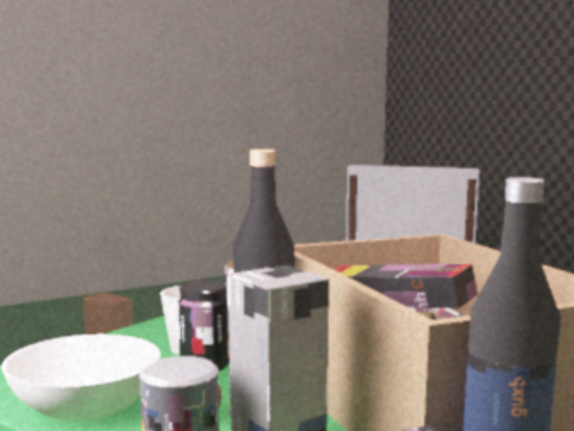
Is the camera more than 560 millimetres away from the bowl located at 80,368? Answer yes or no.
Yes
Is the camera more than 930 millimetres away from the can located at 181,421? Answer yes or no.
No
Is the camera more than 1000 millimetres away from pixel 172,385? Answer yes or no.
No
